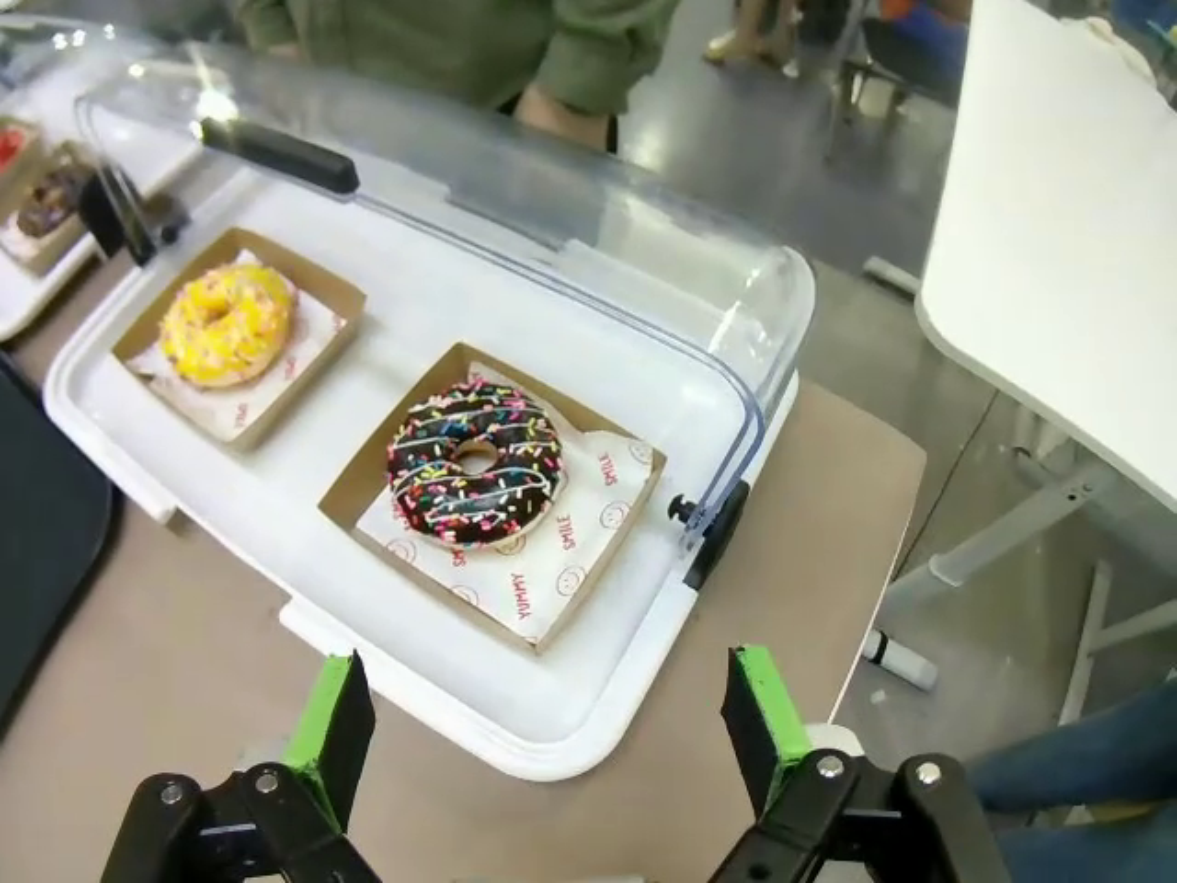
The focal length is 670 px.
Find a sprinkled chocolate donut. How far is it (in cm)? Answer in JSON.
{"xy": [464, 510], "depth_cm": 33.0}
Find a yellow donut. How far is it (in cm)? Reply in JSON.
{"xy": [227, 322], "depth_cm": 36.9}
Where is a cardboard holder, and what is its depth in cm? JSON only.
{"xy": [361, 479], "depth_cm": 35.1}
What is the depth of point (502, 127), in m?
0.288
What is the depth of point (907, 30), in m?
1.676
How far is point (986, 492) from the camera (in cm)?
137.0
